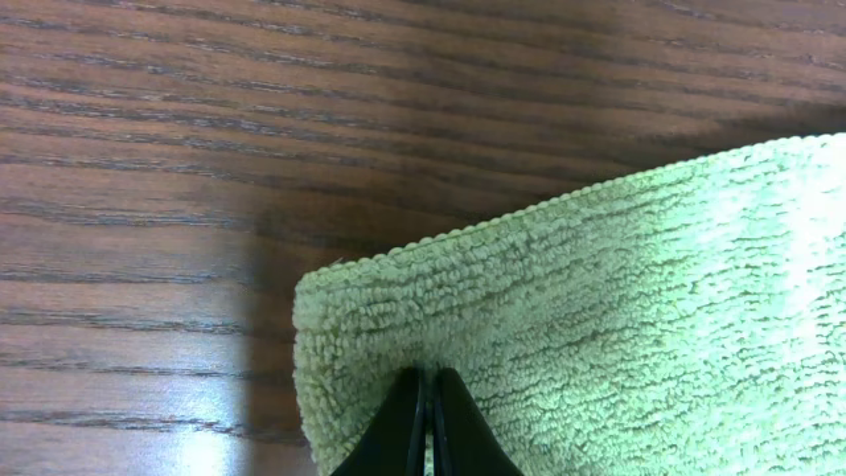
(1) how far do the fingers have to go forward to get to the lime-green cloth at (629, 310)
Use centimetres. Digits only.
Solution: 1.0
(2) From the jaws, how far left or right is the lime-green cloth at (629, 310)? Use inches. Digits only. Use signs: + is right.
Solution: 1.9
